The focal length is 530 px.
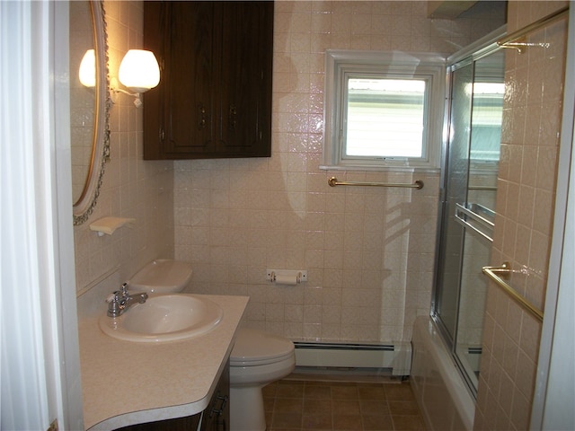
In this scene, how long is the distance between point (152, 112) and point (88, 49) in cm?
66

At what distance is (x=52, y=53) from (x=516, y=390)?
1.52 metres

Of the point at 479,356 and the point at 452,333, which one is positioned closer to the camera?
the point at 479,356

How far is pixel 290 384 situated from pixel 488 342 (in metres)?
1.51

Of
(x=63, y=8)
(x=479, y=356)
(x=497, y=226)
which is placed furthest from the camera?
(x=479, y=356)

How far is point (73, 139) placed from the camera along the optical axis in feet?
5.65

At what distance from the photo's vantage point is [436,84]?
2.96 m

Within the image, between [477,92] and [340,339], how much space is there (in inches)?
63.6

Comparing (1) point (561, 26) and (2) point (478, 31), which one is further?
(2) point (478, 31)

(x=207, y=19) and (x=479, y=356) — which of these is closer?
(x=479, y=356)

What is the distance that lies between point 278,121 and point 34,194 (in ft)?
7.83

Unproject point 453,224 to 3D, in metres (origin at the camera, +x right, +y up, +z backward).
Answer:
(0.87, -0.04, -2.76)

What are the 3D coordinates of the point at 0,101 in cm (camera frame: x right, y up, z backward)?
(-33, 13, -60)

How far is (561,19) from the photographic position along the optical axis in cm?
136

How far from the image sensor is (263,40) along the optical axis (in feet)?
9.23

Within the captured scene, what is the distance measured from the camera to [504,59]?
82.7 inches

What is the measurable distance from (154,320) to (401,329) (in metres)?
1.70

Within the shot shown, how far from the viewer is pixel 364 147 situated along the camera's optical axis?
10.0 ft

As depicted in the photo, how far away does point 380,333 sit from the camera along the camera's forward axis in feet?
10.4

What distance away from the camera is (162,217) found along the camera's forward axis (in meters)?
2.84

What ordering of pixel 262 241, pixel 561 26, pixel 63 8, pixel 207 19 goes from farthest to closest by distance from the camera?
pixel 262 241, pixel 207 19, pixel 561 26, pixel 63 8

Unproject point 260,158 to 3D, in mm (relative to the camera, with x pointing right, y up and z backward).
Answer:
(-151, 325, -3004)

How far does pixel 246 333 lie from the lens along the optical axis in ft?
8.78
